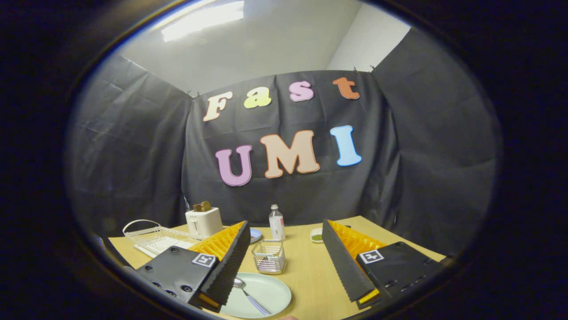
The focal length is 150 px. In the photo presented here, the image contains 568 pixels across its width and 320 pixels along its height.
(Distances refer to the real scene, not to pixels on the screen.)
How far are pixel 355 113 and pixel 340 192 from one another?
2.103ft

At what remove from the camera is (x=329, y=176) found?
85.6cm

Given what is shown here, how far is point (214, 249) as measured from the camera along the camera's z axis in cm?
7.9

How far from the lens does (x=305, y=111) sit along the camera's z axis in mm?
958

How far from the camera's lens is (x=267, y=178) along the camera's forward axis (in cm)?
92.3

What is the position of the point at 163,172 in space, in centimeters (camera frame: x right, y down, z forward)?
(-93.8, 5.6, 81.3)

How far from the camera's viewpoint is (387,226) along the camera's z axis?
0.697 m

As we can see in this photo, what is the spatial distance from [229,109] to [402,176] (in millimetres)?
1431

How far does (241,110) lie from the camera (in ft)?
3.412

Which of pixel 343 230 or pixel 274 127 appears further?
pixel 274 127

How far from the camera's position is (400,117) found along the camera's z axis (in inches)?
29.38

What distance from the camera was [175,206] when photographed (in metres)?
0.846

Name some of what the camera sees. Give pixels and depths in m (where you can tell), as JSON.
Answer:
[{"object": "clear bottle", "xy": [276, 223]}, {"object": "white wire dish rack", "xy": [153, 238]}, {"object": "table", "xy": [310, 275]}, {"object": "small blue dish", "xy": [255, 234], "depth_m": 0.592}, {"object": "pale green plate", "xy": [266, 295]}, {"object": "white toaster", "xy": [203, 221], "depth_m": 0.531}]

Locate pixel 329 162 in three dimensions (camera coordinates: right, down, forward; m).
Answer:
(0.263, -0.027, 0.873)

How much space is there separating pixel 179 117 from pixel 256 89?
0.772m

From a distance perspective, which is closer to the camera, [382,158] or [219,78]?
[382,158]

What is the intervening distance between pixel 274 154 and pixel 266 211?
1.418 ft

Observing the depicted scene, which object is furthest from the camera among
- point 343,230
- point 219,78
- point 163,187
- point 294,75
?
point 219,78
